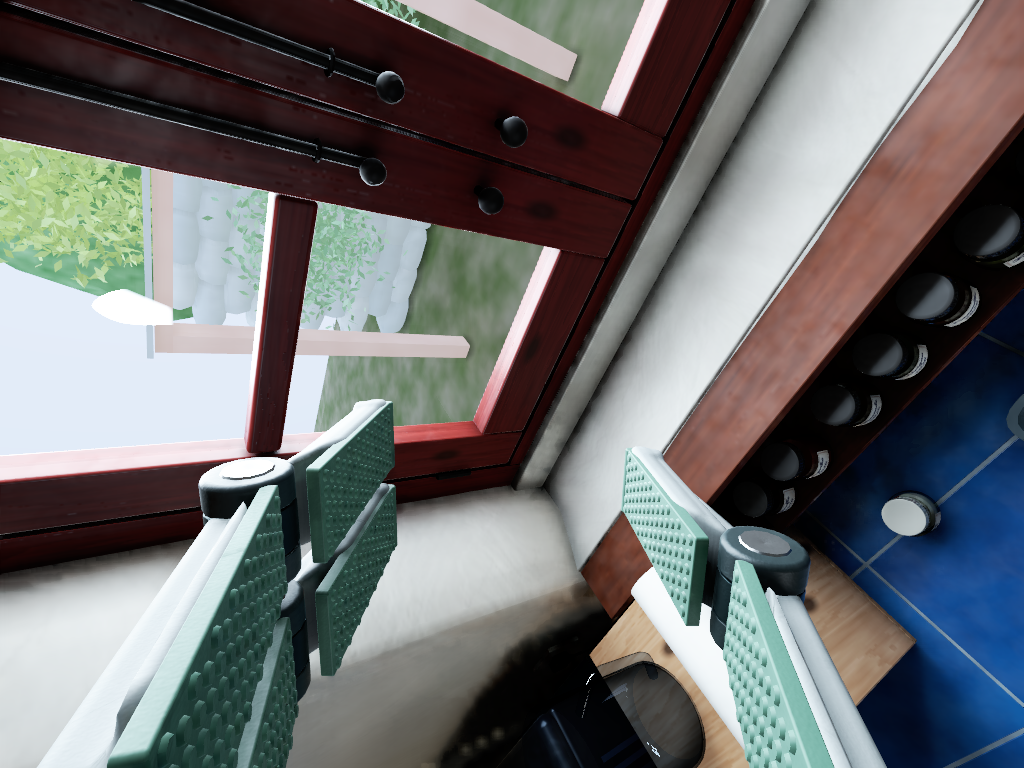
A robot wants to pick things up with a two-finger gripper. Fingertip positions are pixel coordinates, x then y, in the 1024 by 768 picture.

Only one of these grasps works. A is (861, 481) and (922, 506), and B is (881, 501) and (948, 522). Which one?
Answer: B

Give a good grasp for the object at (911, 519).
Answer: [[891, 489], [938, 537]]

